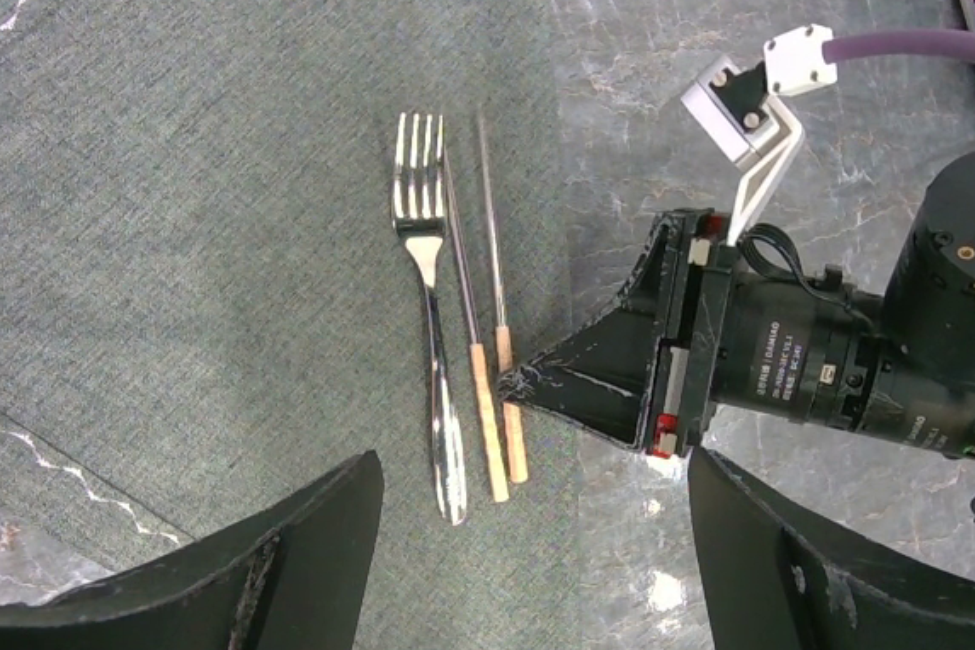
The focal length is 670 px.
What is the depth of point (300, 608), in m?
0.101
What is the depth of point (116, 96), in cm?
26.8
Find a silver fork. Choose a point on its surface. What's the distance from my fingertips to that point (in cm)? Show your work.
Where the fingertips would meet: at (533, 465), depth ≈ 14.9 cm
Silver fork: at (419, 179), depth ≈ 32.0 cm
Forward = object depth − fingertip depth = 32.0 − 14.9 = 17.1 cm
Right of the fingertips ≈ -5.6 cm
Down from the fingertips ≈ -11.6 cm
Total distance = √(forward² + right² + down²) = √(17.1² + (-5.6)² + (-11.6)²) = 21.4 cm
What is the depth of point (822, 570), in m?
0.082
